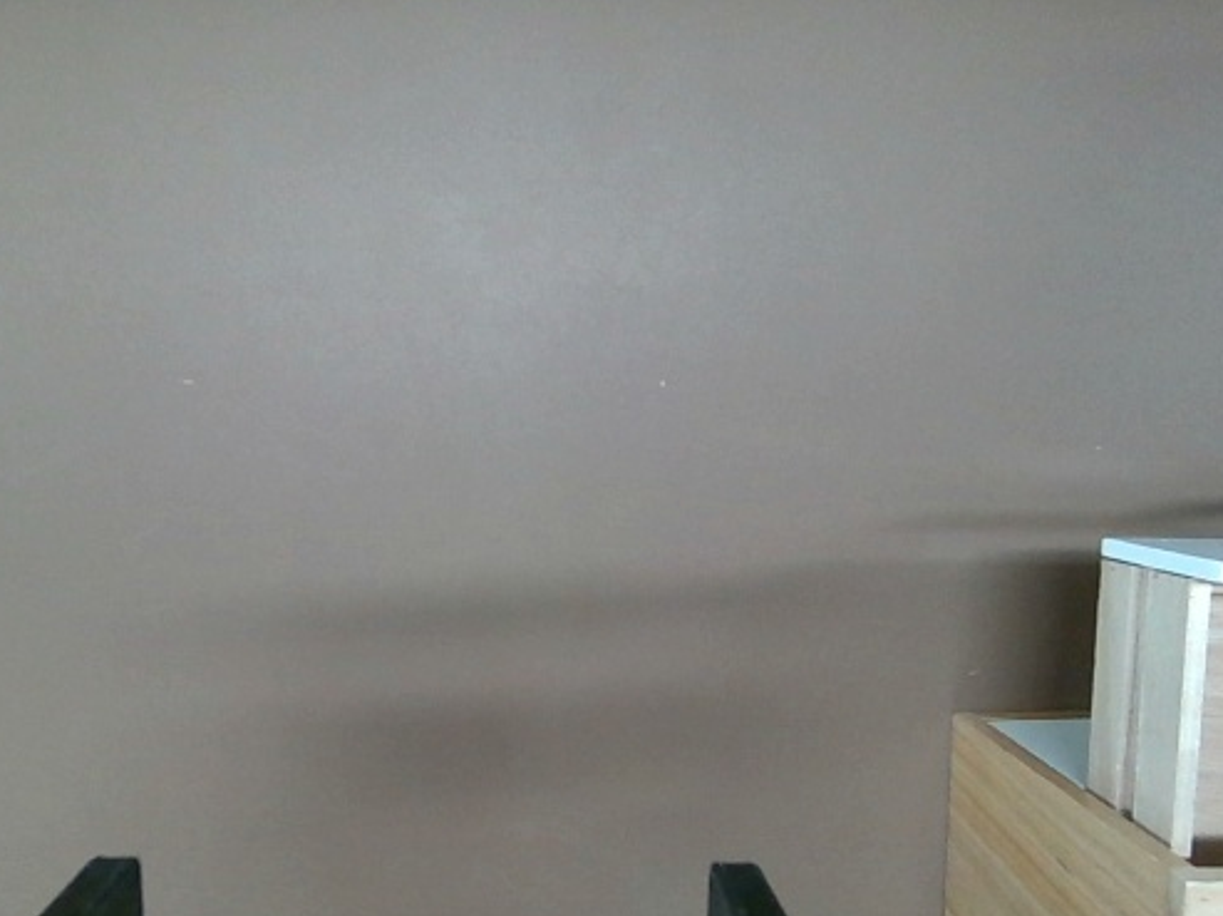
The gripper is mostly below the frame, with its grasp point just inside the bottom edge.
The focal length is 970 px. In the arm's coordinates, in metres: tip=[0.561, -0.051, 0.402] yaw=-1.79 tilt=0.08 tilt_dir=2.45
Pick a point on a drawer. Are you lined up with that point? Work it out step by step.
Drawer: at (1187, 698)
Spot straight below the gripper: (495, 517)
Offset right in the image ≈ 0.300 m
Offset up in the image ≈ -0.059 m
Image right, in the arm's axes = (cos(yaw), sin(yaw)) = (cos(-1.79), sin(-1.79)) = (-0.217, -0.976)
Image up, in the arm's axes = (-sin(yaw), cos(yaw)) = (0.976, -0.217)
Move = offset right × image right + offset up × image up = 0.300 × (-0.217, -0.976) + (-0.059) × (0.976, -0.217) = (-0.123, -0.280) m
New position = tip + move = (0.561, -0.051) + (-0.123, -0.280) = (0.438, -0.331) m
Distance to move = √((-0.123)² + (-0.280)²) = 0.306 m
Lined up (within 0.02 m)? 0.306 ≥ 0.02, so no
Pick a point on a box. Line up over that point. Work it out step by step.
Box: at (1062, 907)
Spot straight below the gripper: (495, 517)
Offset right in the image ≈ 0.276 m
Offset up in the image ≈ -0.177 m
Image right, in the arm's axes = (cos(yaw), sin(yaw)) = (cos(-1.79), sin(-1.79)) = (-0.217, -0.976)
Image up, in the arm's axes = (-sin(yaw), cos(yaw)) = (0.976, -0.217)
Move = offset right × image right + offset up × image up = 0.276 × (-0.217, -0.976) + (-0.177) × (0.976, -0.217) = (-0.233, -0.231) m
New position = tip + move = (0.561, -0.051) + (-0.233, -0.231) = (0.328, -0.282) m
Distance to move = √((-0.233)² + (-0.231)²) = 0.328 m
Lined up to begin with (within 0.02 m)? 0.328 ≥ 0.02, so no
